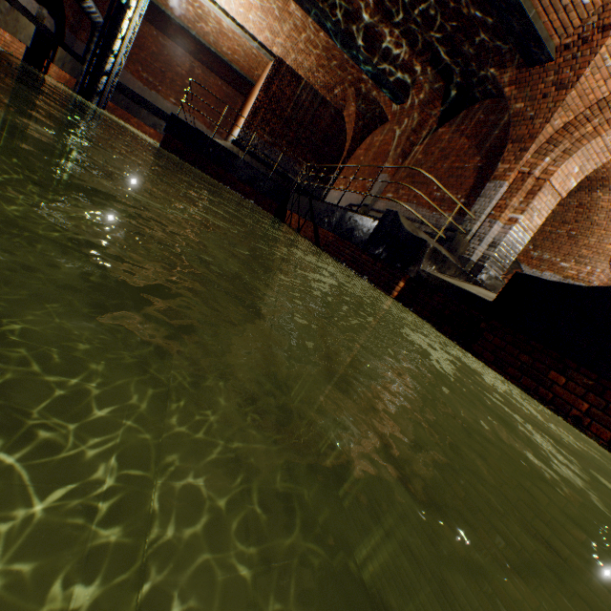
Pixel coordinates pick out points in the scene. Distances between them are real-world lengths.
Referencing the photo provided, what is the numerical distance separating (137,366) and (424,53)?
10865mm

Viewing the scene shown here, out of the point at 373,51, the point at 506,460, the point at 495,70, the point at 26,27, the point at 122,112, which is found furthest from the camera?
the point at 122,112

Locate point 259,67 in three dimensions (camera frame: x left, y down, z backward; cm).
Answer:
(238, -1225, -1571)

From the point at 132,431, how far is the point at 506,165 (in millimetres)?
9338

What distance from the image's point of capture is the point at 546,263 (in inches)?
418

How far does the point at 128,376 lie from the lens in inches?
237

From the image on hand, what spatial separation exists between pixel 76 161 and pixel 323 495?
47.8 ft

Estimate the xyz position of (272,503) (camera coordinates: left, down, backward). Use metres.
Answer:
(0.50, 3.03, -4.68)

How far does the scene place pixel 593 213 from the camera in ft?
31.0

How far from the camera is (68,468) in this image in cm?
416

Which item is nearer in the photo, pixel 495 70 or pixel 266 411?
pixel 266 411

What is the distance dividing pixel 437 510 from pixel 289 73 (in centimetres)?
1578

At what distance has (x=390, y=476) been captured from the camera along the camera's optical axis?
4.09 m

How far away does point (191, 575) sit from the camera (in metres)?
3.59

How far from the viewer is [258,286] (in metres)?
11.7

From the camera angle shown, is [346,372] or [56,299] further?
[56,299]

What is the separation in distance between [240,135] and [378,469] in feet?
46.0

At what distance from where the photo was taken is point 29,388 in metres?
4.84

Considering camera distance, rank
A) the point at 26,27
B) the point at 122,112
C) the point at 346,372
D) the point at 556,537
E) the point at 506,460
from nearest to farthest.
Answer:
the point at 556,537
the point at 506,460
the point at 346,372
the point at 26,27
the point at 122,112

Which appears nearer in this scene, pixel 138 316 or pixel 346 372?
pixel 346 372

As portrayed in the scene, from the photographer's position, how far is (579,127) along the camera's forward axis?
6.08m

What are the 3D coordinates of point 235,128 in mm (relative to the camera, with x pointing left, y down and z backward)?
(3865, -9755, -16828)

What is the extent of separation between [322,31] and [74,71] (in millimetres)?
11774
